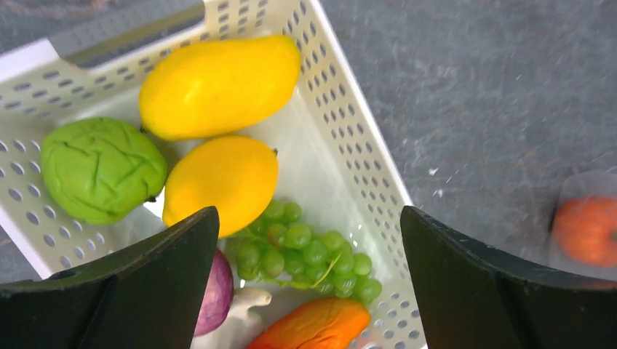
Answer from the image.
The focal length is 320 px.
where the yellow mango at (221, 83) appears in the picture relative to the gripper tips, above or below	above
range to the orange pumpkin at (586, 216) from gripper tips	37.7 cm
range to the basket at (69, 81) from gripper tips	16.4 cm
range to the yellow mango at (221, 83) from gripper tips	11.3 cm
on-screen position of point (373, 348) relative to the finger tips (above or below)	below
